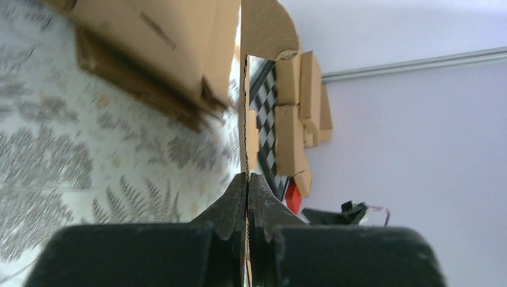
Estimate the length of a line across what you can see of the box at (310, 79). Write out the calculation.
True span ≈ 22.0 cm
Edges: (309, 130), (312, 52)
Apparent span = sqrt((312 - 309)^2 + (130 - 52)^2) = 78 px
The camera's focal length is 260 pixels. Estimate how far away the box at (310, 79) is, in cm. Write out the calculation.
Depth = focal length * true span / apparent span = 260 * 22.0 / 78 = 73.3 cm
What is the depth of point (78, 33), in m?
0.238
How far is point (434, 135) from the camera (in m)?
0.801
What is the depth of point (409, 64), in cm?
85.2
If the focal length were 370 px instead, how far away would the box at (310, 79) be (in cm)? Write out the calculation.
Depth = focal length * true span / apparent span = 370 * 22.0 / 78 = 104.4 cm
